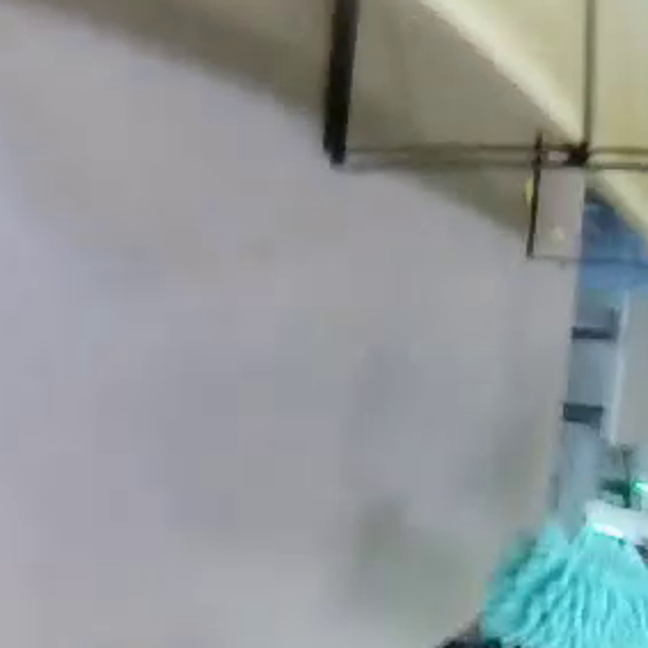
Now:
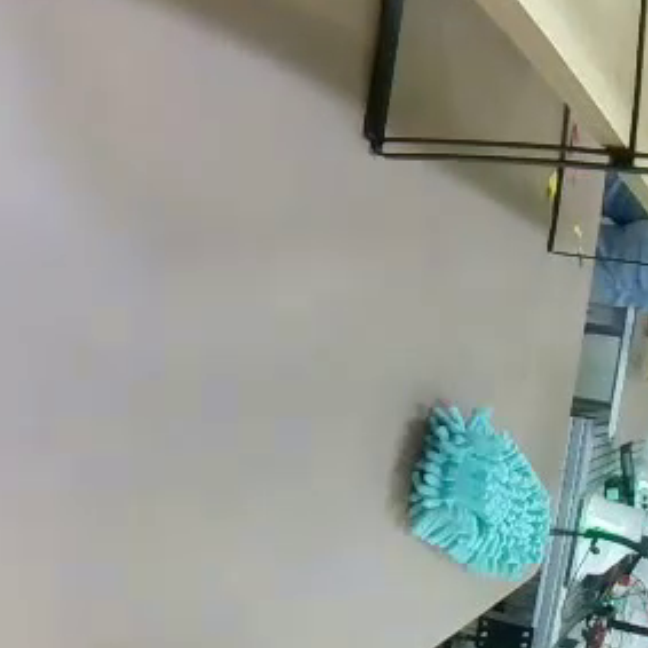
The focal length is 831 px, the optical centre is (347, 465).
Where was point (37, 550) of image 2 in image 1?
[8, 558]
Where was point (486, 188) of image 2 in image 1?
[454, 195]
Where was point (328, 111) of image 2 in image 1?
[289, 129]
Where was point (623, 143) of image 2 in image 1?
[575, 138]
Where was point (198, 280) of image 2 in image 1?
[159, 295]
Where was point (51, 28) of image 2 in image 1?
[4, 59]
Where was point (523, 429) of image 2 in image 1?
[507, 435]
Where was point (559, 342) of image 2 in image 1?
[543, 347]
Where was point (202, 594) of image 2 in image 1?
[177, 600]
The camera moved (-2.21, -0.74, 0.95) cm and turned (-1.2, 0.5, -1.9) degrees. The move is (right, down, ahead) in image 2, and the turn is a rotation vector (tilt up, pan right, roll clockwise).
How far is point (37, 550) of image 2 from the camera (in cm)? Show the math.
Match in image 1: (8, 558)
Lens distortion: too large to triangulate
Estimated depth ≈ 32.5 cm
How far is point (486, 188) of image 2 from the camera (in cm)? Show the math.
Match in image 1: (454, 195)
Lens distortion: too large to triangulate
Estimated depth ≈ 66.0 cm
